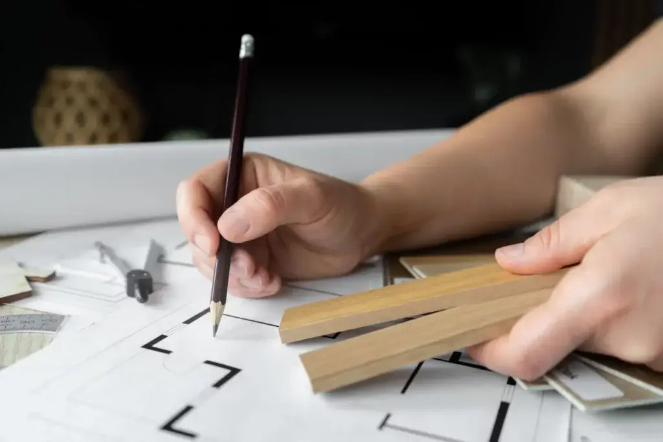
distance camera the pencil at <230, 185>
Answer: about 21.5 in
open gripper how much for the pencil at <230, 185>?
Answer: about 0.3 in
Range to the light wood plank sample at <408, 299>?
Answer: about 18.8 in
